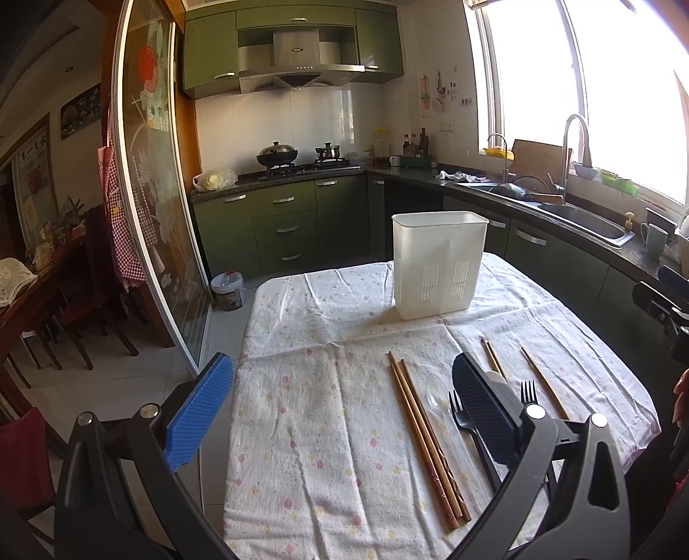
Question: Which is at less depth: pixel (250, 152) or pixel (502, 235)?
Answer: Pixel (502, 235), it seems.

Question: What is the distance between the camera and pixel (375, 138)?
Answer: It's roughly 225 cm from the lens.

Question: Camera distance of pixel (410, 162)?
Answer: Roughly 188 cm from the viewpoint.

Question: What depth does the camera see pixel (327, 178) at?
Answer: Estimated at 180 cm.

